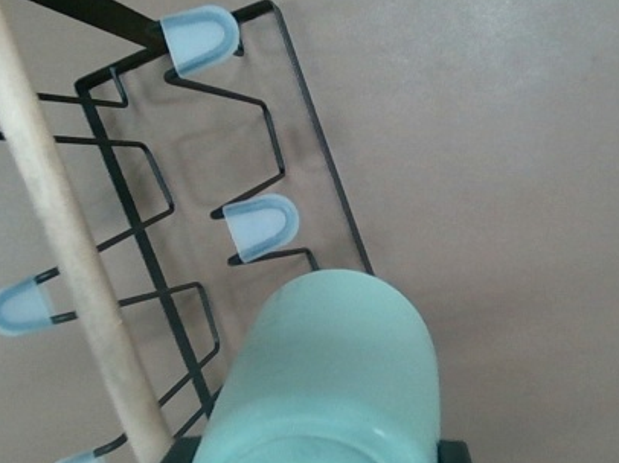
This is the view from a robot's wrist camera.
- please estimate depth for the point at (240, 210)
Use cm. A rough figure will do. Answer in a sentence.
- The camera sees the point at (240, 210) at a depth of 21 cm.
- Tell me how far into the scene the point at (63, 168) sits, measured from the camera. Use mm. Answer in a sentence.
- Along the camera's viewing axis, the point at (63, 168) is 200 mm out.
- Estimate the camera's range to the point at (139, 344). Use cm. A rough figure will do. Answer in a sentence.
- The range from the camera to the point at (139, 344) is 39 cm.
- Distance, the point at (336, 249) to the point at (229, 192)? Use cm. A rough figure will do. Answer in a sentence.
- From the point at (336, 249) to the point at (229, 192) it is 7 cm.
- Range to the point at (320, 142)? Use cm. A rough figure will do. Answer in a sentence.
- The point at (320, 142) lies at roughly 35 cm from the camera.
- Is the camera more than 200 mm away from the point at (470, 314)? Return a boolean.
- True
